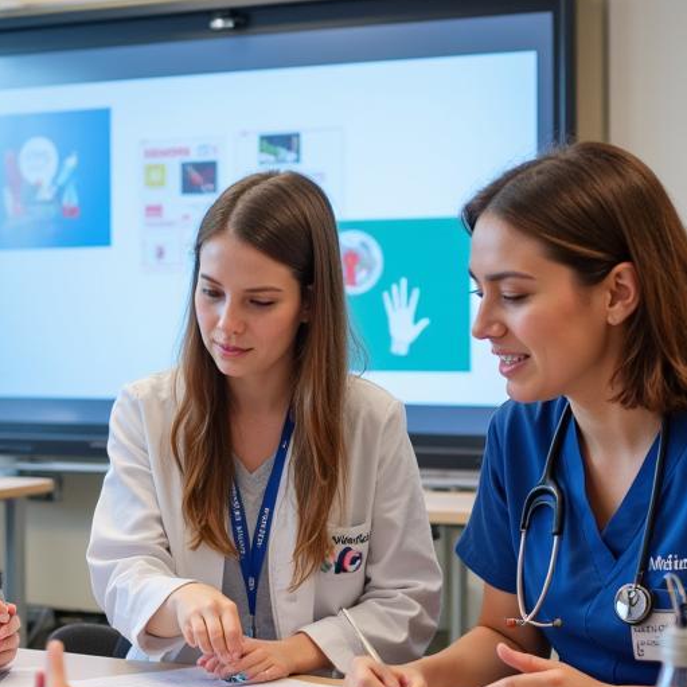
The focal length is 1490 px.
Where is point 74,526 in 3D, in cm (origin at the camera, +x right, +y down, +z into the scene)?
(-101, 69, 554)

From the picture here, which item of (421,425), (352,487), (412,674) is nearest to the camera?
(412,674)

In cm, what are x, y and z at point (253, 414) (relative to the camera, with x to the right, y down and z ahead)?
(-14, 11, 238)

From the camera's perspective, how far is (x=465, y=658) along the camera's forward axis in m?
1.85

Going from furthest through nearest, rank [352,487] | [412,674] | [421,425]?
[421,425]
[352,487]
[412,674]

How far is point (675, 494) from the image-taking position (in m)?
1.78

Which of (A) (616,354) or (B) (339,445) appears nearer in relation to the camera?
(A) (616,354)

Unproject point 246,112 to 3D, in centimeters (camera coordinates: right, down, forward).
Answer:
(-33, -79, 517)

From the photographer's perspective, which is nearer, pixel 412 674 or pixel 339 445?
pixel 412 674

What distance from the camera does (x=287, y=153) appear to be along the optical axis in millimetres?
5102

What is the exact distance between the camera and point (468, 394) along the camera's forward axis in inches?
193

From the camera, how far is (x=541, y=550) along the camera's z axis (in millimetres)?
1904

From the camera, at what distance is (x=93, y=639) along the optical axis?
2.31 meters

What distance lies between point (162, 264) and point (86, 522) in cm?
104

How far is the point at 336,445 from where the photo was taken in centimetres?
228

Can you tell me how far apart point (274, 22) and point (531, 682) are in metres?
3.88

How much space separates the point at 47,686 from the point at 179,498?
1.06 metres

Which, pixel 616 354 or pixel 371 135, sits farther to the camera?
pixel 371 135

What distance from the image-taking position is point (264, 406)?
2381 millimetres

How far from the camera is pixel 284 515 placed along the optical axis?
7.31ft

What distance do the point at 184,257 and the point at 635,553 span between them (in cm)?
366

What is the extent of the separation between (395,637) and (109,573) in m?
0.44

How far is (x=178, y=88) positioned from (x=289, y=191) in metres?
2.99
